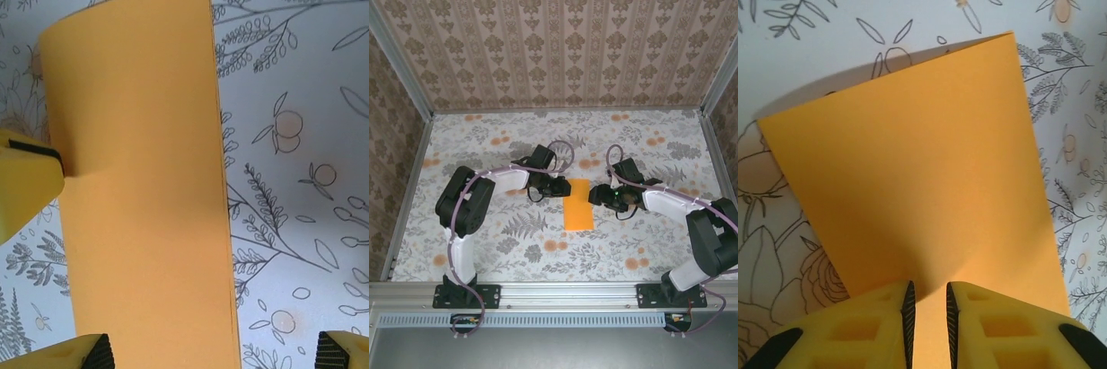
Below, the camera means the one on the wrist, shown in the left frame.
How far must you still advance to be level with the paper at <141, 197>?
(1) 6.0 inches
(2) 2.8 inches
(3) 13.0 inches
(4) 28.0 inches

2

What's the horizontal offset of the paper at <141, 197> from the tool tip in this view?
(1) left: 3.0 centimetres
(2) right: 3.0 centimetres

1

